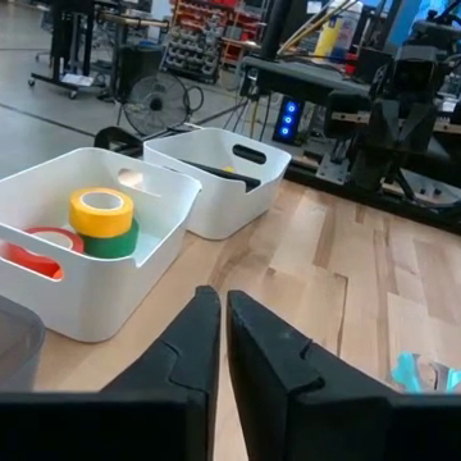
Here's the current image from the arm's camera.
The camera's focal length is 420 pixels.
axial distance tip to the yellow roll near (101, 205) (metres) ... 0.30
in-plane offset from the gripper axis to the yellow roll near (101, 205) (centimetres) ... left: 9 and down: 6
